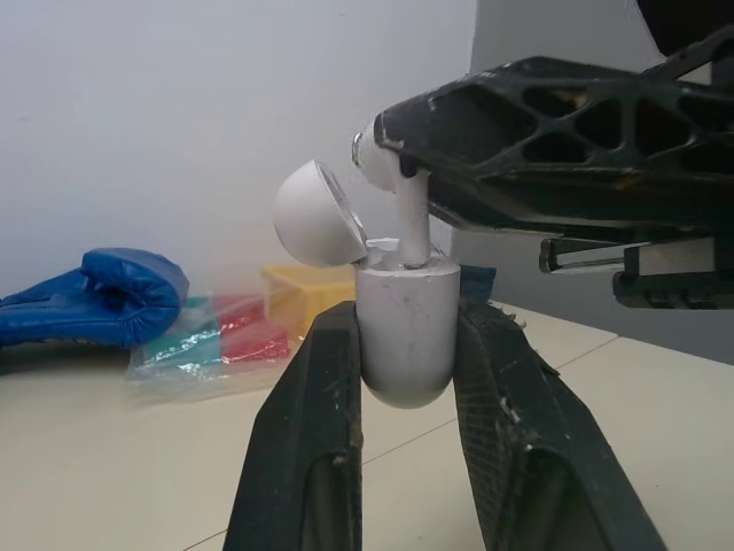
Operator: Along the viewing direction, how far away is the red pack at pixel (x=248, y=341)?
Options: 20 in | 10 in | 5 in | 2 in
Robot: 20 in
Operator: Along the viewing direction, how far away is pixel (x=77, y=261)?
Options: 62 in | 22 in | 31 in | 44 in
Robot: 22 in
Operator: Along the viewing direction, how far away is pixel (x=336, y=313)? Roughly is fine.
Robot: 3 in
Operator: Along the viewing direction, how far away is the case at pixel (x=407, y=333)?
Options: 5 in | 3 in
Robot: 3 in
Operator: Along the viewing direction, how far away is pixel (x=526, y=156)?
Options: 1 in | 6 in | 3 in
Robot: 3 in
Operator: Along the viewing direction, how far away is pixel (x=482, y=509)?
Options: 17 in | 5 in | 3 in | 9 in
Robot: 3 in
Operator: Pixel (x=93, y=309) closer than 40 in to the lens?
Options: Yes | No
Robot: Yes
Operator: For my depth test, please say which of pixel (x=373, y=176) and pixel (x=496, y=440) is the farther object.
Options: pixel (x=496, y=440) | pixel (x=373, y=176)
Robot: pixel (x=373, y=176)
